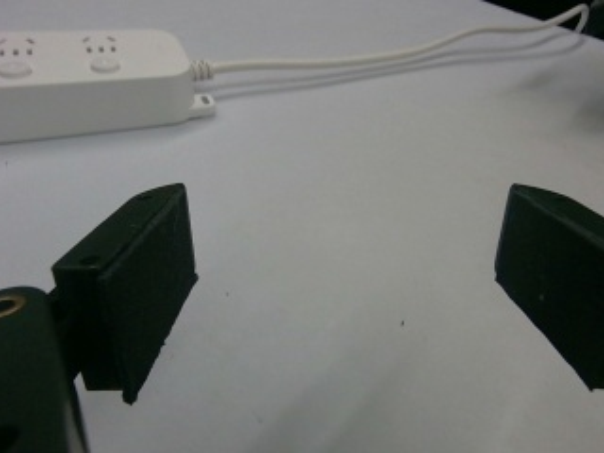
distance from camera to point x=550, y=357 (cm)? Roughly is fine. Tell me briefly.
Answer: Point x=550, y=357 has a depth from the camera of 16 cm.
distance camera point x=318, y=393
Use cm. Roughly is fine. Tell me briefly.
Answer: The distance between the lens and point x=318, y=393 is 14 cm.
Find the strip and give the pixel.
Answer: x=50, y=72
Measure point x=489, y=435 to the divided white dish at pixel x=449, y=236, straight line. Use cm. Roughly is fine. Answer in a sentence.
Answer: I can't answer that: there isn't a divided white dish in the photo.
